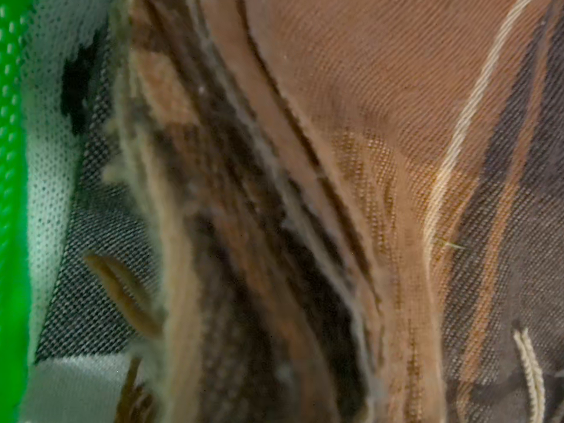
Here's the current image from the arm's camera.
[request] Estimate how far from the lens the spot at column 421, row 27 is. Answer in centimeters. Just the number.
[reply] 11.1
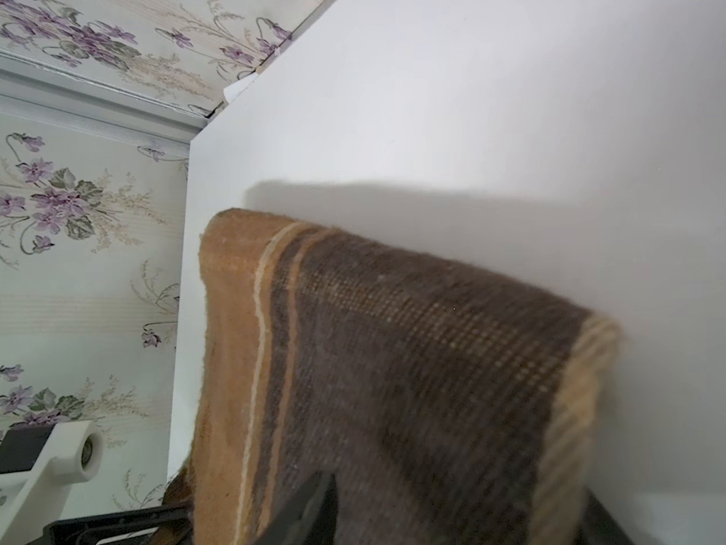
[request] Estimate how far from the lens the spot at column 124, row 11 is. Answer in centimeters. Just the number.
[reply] 33.0
